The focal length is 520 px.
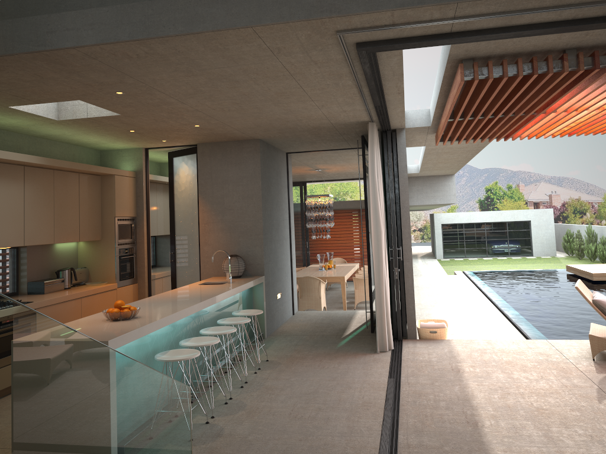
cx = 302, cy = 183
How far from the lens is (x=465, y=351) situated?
6.52 metres

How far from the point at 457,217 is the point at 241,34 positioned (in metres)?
30.0

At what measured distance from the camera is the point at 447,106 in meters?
5.62

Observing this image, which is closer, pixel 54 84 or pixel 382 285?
pixel 54 84

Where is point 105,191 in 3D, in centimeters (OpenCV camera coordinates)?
(-291, 12, 768)

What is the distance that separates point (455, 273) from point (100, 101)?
590 inches

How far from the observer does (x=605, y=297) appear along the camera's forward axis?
6.20 m

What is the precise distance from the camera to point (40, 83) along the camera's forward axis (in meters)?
4.43

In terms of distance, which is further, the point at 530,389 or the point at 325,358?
the point at 325,358

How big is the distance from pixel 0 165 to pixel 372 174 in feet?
14.3

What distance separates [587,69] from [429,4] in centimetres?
182

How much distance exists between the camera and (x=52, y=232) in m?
6.59

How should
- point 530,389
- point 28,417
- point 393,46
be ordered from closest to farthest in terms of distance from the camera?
point 28,417 < point 393,46 < point 530,389

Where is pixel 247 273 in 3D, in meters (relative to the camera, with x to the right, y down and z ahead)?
(-0.82, 1.36, 7.80)

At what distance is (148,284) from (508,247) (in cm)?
2730

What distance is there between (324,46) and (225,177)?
4.46m

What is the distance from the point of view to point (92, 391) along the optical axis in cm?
133

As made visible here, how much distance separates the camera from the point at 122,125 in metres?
6.42

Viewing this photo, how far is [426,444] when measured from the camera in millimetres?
3927

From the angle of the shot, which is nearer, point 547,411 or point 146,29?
point 146,29

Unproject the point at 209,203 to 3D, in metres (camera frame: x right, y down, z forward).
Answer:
(-1.42, 0.30, 7.99)

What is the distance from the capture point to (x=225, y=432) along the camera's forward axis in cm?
426

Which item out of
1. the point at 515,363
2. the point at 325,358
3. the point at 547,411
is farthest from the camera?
the point at 325,358
